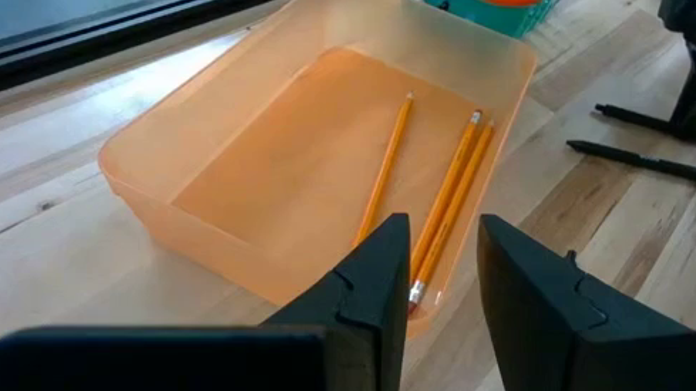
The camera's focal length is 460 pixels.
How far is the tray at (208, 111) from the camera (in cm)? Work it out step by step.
Actual size ~ 20.8 cm
Edges: (181, 85), (478, 205)
Apparent size = sqrt((478 - 181)**2 + (205 - 85)**2) = 320 px
Depth = focal length * actual size / apparent size = 460 * 20.8 / 320 = 29.9 cm
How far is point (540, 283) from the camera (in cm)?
7.0
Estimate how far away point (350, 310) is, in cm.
6.3
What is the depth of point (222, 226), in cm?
28.7
